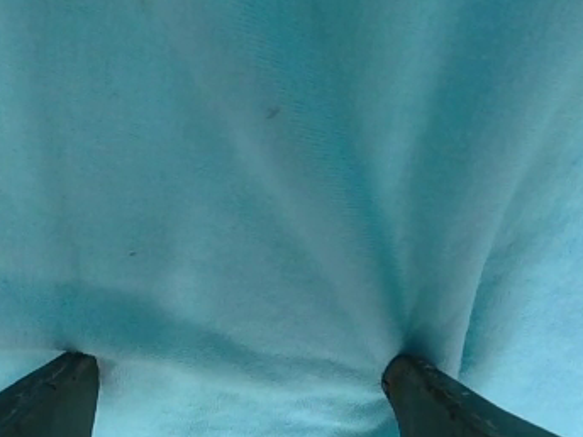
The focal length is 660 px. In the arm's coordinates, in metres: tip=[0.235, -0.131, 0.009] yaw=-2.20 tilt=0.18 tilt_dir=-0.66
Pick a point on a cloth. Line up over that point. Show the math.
Cloth: pixel (243, 138)
Spot straight below the gripper: (246, 369)
Gap right in the picture ≈ -0.001 m
Gap up in the picture ≈ 0.056 m
Picture right, in the arm's axes = (cos(yaw), sin(yaw)) = (cos(-2.20), sin(-2.20)) = (-0.589, -0.808)
Picture up, in the arm's axes = (-sin(yaw), cos(yaw)) = (0.808, -0.589)
Move = gap right × picture right + gap up × picture up = -0.001 × (-0.589, -0.808) + 0.056 × (0.808, -0.589) = (0.046, -0.032) m
Target = tip + move = (0.235, -0.131) + (0.046, -0.032) = (0.281, -0.163) m
Distance to move = √(0.046² + (-0.032)²) = 0.056 m
Lined up before moving (within 0.02 m)? 0.056 ≥ 0.02, so no
